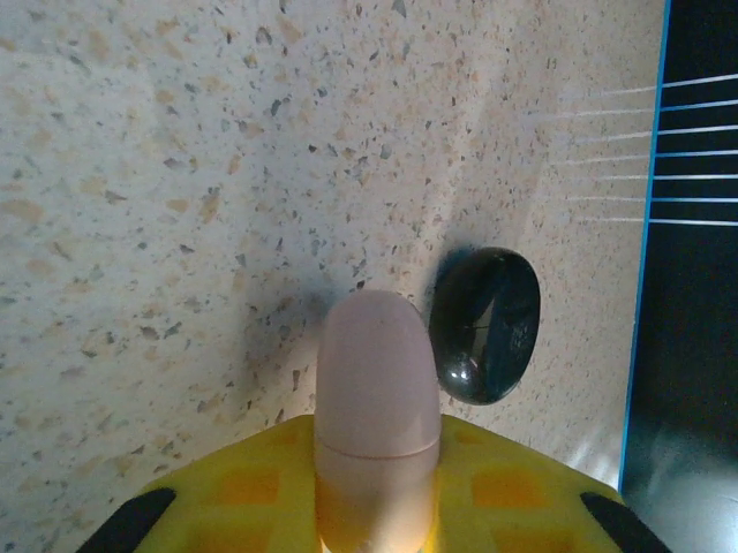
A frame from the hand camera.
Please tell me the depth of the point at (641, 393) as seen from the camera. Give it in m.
It's about 0.42 m away.
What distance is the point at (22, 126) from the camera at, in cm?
Maybe 6 cm.
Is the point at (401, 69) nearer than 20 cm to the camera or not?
yes
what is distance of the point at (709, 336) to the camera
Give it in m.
Maybe 0.38 m.
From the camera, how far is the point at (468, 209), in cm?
I'd estimate 15 cm.
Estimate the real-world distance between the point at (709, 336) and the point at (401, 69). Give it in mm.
Estimated: 398 mm.
